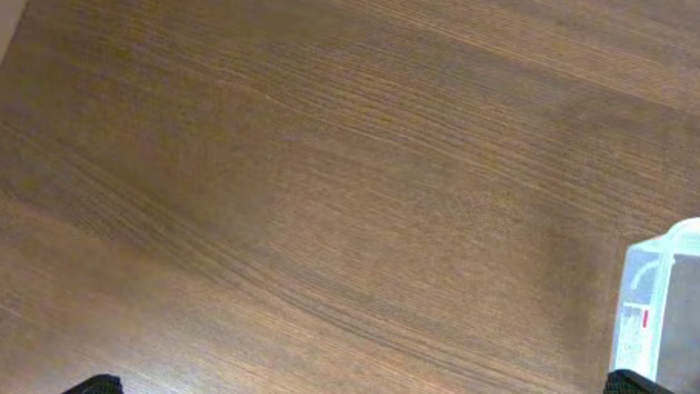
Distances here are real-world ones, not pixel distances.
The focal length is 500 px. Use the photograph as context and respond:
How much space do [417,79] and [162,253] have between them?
0.278 m

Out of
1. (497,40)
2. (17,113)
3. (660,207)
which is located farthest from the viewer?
(17,113)

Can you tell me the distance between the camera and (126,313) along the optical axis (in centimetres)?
45.7

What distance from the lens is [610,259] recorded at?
392mm

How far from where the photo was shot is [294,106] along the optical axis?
18.07 inches

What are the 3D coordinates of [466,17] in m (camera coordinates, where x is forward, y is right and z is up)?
(0.444, 0.103, 0.157)

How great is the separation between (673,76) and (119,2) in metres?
0.512

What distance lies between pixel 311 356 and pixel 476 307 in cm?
14.5

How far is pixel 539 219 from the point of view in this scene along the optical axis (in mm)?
406

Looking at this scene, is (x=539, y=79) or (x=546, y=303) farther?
(x=539, y=79)

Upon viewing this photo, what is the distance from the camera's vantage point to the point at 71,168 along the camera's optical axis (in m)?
0.489

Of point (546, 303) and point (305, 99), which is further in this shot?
point (305, 99)

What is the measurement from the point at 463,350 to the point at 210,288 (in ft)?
0.745

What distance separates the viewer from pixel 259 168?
0.456 meters

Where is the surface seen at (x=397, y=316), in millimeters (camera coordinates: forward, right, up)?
(414, 40, -100)

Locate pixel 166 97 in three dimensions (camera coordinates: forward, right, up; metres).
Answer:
(0.483, -0.172, 0.093)

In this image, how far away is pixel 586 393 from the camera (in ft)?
1.246

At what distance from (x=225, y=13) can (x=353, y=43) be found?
0.129 meters

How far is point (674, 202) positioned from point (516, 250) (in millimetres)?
131

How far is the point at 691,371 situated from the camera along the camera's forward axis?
0.369 m

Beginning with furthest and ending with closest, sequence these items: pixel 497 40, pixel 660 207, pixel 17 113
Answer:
pixel 17 113, pixel 497 40, pixel 660 207

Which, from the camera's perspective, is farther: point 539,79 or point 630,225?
point 539,79

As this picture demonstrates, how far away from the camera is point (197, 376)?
1.432 feet
